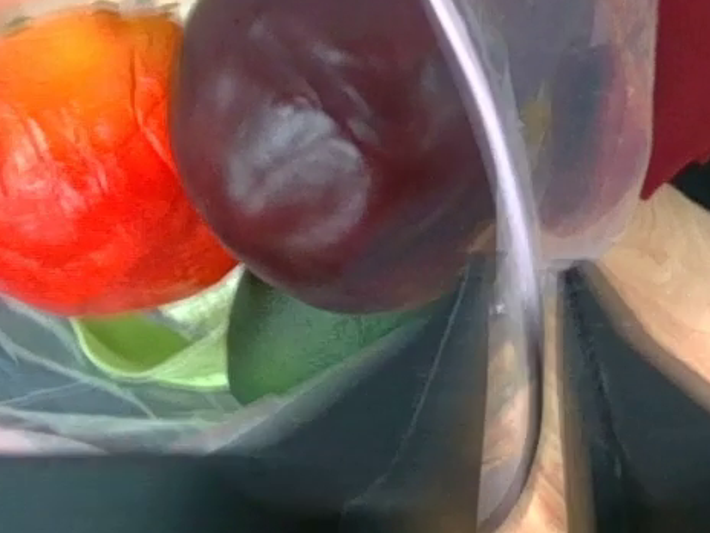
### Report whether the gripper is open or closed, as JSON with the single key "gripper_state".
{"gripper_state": "open"}

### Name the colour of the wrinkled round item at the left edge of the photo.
It is bright red-orange.

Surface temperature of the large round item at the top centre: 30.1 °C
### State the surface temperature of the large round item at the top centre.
Its surface temperature is 30.1 °C.

### Estimate the true distance between the spot located at (x=331, y=129) and point (x=267, y=339). Give it in centimetres. Format: JSON
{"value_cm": 9.7}

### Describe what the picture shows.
A close-up shows a shiny dark purple round item beside a red-orange one, with green items beneath them, clear plastic around them and dark gripper fingers in the foreground.

